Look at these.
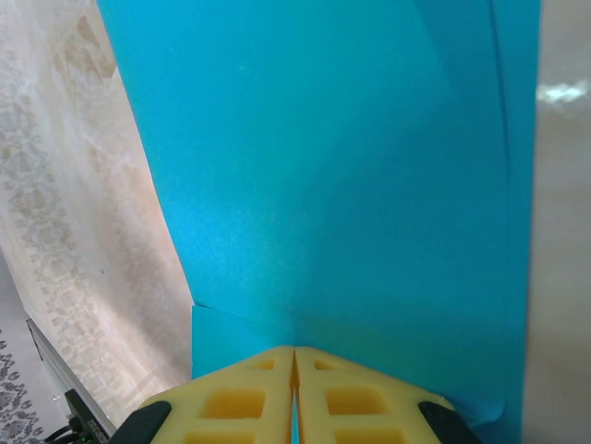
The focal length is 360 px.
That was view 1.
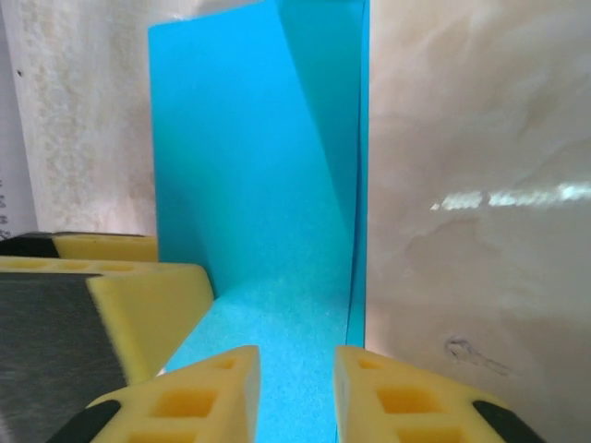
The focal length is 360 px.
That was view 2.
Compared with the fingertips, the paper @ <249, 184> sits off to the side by seventeen millimetres to the left.
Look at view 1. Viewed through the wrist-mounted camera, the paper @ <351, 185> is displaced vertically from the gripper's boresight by fifty millimetres up.
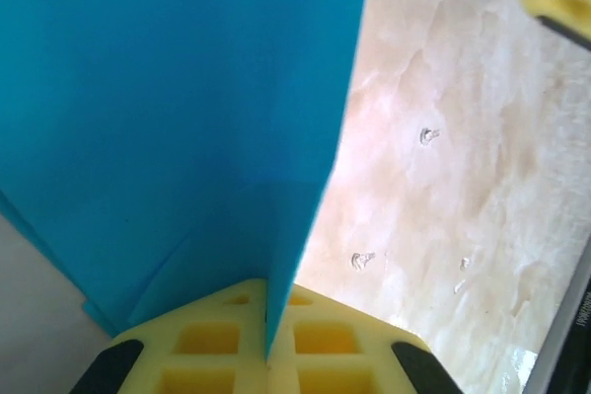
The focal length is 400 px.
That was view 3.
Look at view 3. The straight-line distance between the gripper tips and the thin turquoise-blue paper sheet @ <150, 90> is fifty-five millimetres.
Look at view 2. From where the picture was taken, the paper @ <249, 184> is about one hundred twenty-six millimetres away.
